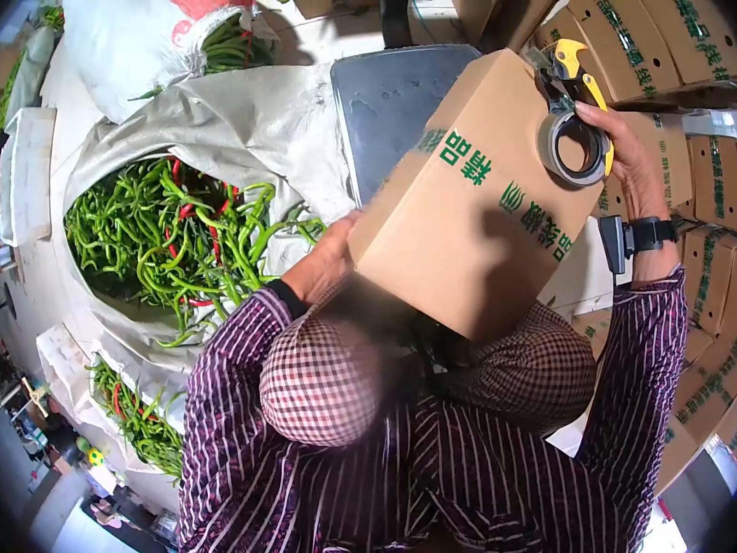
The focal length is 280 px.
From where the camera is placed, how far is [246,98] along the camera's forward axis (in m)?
0.413

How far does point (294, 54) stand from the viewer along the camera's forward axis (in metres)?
0.479

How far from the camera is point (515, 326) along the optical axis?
0.358m

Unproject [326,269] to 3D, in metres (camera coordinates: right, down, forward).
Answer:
(-0.060, -0.010, 0.399)

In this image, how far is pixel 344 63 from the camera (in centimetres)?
41.2

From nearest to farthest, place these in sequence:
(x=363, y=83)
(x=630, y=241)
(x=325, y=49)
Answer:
1. (x=630, y=241)
2. (x=363, y=83)
3. (x=325, y=49)

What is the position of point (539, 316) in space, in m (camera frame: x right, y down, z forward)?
(0.221, 0.055, 0.317)

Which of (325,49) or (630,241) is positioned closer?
(630,241)

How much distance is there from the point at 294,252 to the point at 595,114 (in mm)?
580

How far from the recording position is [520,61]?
231 millimetres

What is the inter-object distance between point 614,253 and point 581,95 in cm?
20.1

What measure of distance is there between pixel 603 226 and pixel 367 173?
390 mm

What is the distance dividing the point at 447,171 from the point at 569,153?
0.592 feet

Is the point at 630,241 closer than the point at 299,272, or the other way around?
the point at 630,241

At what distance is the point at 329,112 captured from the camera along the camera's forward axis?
0.490 metres

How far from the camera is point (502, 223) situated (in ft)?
1.020

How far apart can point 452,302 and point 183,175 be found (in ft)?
1.846

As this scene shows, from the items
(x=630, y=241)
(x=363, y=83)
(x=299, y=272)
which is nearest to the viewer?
(x=630, y=241)

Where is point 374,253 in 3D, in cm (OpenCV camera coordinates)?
(0.7, -2.7, 32.4)

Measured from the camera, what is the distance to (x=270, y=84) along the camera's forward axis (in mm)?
423

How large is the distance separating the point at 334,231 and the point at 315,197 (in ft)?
0.523

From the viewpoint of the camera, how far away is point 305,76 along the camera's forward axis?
1.468ft
